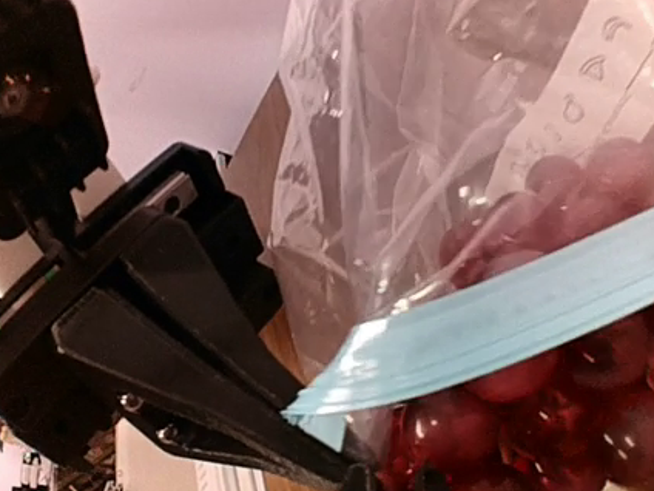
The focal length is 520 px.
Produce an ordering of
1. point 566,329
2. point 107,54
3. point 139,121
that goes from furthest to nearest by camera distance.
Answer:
point 139,121 → point 107,54 → point 566,329

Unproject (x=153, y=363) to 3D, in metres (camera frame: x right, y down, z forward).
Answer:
(-0.040, 0.027, 0.113)

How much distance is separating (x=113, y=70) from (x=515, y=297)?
61.3cm

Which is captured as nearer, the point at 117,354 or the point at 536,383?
the point at 536,383

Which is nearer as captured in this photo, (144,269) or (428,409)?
(428,409)

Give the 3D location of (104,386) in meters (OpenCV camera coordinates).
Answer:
(-0.055, 0.035, 0.119)

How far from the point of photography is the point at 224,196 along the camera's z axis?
0.554 feet

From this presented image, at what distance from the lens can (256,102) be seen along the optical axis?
24.48 inches

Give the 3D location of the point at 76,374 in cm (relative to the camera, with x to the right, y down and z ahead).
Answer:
(-6.7, 3.5, 12.7)

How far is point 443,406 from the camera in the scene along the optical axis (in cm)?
9.5

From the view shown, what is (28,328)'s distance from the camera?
0.119 m

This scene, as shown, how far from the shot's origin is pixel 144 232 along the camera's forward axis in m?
0.135

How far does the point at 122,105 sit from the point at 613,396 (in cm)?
63.2

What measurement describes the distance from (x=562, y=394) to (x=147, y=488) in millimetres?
664

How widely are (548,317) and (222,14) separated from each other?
56.6 cm

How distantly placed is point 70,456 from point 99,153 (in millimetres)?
93

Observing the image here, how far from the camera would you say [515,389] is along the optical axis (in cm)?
9.2

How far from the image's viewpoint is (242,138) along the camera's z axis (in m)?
0.608

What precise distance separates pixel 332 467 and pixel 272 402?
0.76 inches

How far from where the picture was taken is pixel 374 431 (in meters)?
0.104

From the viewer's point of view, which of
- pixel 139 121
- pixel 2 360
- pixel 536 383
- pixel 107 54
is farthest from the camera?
pixel 139 121

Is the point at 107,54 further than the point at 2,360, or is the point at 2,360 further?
the point at 107,54

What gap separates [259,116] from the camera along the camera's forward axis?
57.2 cm
